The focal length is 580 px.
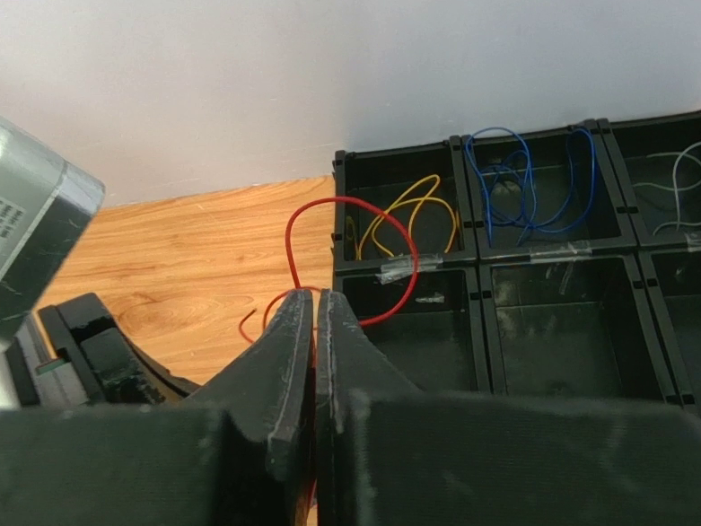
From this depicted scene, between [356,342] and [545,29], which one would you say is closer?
[356,342]

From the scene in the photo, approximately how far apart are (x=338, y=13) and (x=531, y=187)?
0.251 metres

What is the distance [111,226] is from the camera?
0.675m

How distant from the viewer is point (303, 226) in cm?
62.8

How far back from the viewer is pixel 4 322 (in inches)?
4.58

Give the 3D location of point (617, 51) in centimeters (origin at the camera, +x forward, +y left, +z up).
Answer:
(52.8, -23.9, 19.1)

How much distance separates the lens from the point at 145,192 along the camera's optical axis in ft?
2.195

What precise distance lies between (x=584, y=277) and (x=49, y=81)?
1.678ft

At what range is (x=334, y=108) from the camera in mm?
570

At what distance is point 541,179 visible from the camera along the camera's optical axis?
605mm

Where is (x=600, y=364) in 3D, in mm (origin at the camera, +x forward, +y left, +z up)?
(504, -209, -85)

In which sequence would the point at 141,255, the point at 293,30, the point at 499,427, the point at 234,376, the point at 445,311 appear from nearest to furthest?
the point at 499,427, the point at 234,376, the point at 293,30, the point at 445,311, the point at 141,255

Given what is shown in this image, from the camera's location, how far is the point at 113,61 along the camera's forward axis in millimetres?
503

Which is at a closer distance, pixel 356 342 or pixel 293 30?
pixel 356 342

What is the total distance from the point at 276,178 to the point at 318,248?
0.357 ft

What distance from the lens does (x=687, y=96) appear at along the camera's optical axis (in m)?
0.583

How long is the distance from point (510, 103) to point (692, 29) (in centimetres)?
16.1

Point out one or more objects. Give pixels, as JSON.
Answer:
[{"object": "red cable", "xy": [362, 203]}]
